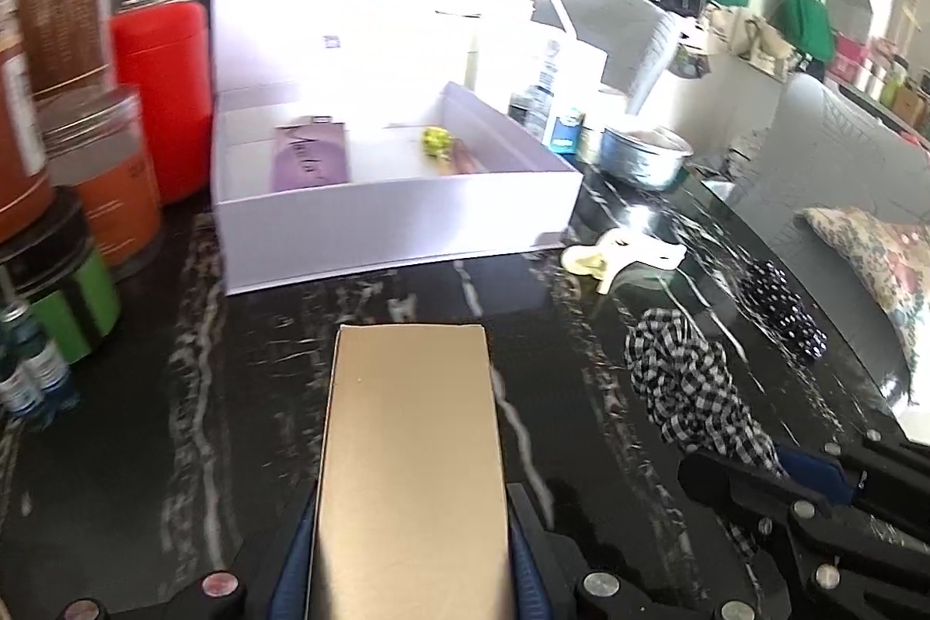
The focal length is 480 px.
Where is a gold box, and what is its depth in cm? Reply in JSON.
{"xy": [409, 585], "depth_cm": 9.4}
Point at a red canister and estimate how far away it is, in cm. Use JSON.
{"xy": [158, 42], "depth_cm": 22.7}
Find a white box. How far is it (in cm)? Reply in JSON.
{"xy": [391, 217], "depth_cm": 25.6}
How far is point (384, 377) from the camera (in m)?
0.132
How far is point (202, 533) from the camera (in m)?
0.168
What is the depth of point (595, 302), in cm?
27.9
